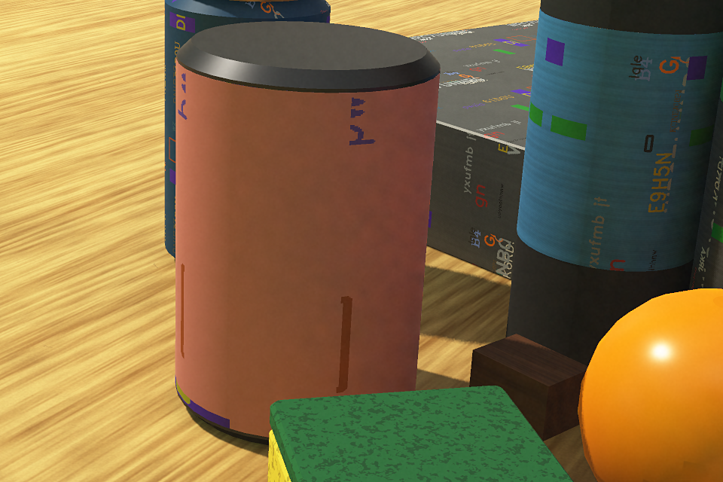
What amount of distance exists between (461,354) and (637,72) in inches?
4.45

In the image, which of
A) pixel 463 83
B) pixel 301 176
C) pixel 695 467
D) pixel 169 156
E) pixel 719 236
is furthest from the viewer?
pixel 463 83

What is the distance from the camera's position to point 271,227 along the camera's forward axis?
0.33 metres

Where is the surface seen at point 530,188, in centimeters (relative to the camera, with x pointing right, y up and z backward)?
(5.5, 1.7, -40.2)

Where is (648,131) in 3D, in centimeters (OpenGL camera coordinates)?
(8.6, 3.3, -37.4)

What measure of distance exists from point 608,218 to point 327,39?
104mm

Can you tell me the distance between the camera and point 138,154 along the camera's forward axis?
61.5 centimetres

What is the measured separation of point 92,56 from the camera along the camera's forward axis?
81.5 cm

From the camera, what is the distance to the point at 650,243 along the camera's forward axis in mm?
387

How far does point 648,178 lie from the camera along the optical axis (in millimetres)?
379

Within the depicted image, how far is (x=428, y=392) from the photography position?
0.997 feet

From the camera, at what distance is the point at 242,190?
0.33m

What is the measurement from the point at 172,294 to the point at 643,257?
0.17 metres

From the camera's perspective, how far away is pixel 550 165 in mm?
390

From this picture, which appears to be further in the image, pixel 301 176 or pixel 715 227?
pixel 715 227

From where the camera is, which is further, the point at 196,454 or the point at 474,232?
the point at 474,232

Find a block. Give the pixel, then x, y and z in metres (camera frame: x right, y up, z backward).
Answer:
(532, 381), at (0.050, -0.041, -0.364)

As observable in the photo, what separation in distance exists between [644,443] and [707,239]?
10.4cm
